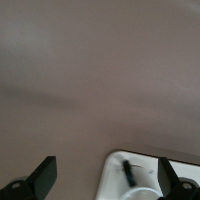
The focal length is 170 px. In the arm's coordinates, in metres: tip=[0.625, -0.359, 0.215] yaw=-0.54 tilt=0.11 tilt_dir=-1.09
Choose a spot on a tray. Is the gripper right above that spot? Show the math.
Tray: pixel (109, 181)
Going straight down, the gripper lands at: (104, 115)
Error right in the picture ~ 0.009 m
Error up in the picture ~ -0.159 m
Picture right, in the arm's axes = (cos(yaw), sin(yaw)) = (cos(-0.54), sin(-0.54)) = (0.858, -0.514)
Picture up, in the arm's axes = (-sin(yaw), cos(yaw)) = (0.514, 0.858)
Move = error right * picture right + error up * picture up = 0.009 * (0.858, -0.514) + (-0.159) * (0.514, 0.858) = (-0.074, -0.141) m
New position = tip + move = (0.625, -0.359) + (-0.074, -0.141) = (0.551, -0.500) m
Distance to move = sqrt((-0.074)**2 + (-0.141)**2) = 0.159 m
Lined up (within 0.02 m)? 0.159 >= 0.02, so no
